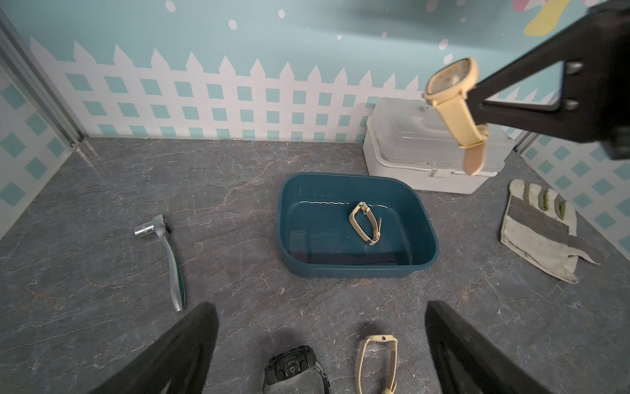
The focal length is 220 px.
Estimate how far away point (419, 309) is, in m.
0.334
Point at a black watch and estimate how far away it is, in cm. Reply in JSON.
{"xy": [285, 365], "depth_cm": 22.9}
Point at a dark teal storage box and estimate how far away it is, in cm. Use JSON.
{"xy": [322, 247], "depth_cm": 37.1}
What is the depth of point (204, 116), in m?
0.507
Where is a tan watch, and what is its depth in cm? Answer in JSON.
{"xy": [449, 85], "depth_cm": 15.3}
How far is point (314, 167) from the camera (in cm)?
49.7
